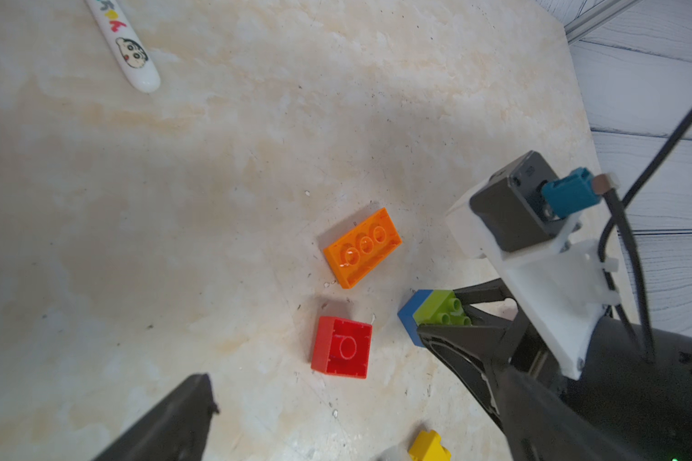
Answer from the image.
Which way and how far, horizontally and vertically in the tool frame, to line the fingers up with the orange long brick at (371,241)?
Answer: The gripper should go 17 mm right and 38 mm down.
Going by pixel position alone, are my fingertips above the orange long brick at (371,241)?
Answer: No.
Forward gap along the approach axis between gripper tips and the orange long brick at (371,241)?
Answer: Roughly 135 mm ahead of the tips.
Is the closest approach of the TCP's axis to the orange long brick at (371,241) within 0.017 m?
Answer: no
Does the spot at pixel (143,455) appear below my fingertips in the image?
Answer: Yes.
